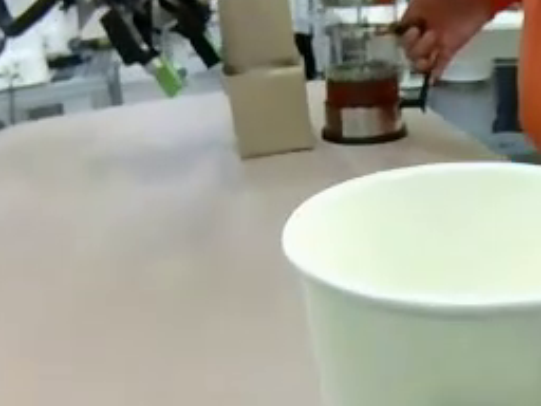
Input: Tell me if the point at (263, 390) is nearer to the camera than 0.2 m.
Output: No.
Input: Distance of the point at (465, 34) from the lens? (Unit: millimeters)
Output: The depth is 847 mm.
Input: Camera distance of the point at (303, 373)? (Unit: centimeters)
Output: The camera is 42.1 cm from the point at (303, 373).
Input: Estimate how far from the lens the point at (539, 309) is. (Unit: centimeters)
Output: Estimated at 13.5 cm.
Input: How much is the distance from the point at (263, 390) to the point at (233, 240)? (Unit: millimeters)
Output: Roughly 225 mm.
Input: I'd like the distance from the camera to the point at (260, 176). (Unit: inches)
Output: Approximately 30.5 in.
